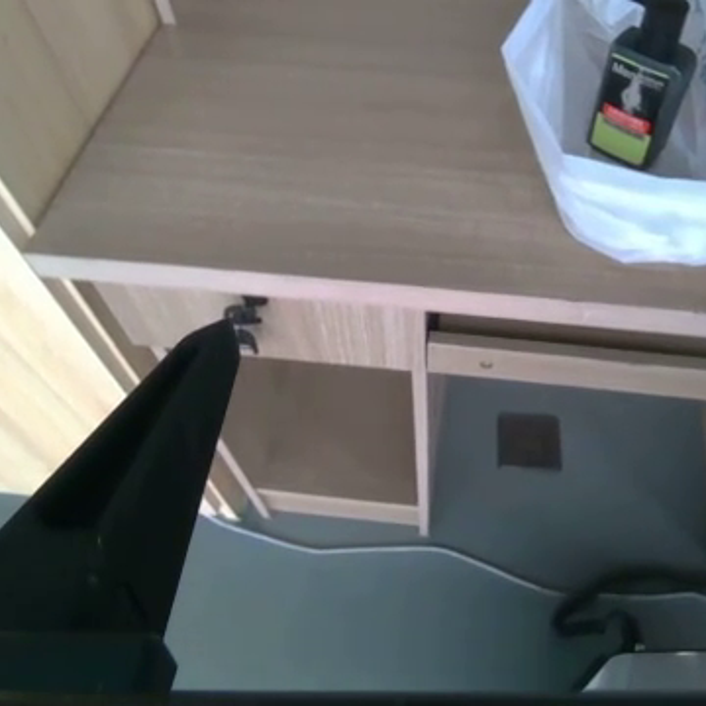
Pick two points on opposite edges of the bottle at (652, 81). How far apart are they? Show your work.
Physical span ≈ 6.1 cm
Opposite edges: (606, 63), (683, 93)
Span in the image = √((683 − 606)² + (93 − 63)²) = 83 px
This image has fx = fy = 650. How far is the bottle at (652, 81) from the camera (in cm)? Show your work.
Depth = focal length × physical span / span in the image = 650 × 6.1 / 83 = 47.8 cm
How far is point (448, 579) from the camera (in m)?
1.027
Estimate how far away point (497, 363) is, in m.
0.565
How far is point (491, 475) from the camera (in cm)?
111.9
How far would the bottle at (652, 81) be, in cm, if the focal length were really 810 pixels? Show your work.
Depth = focal length × physical span / span in the image = 810 × 6.1 / 83 = 59.5 cm
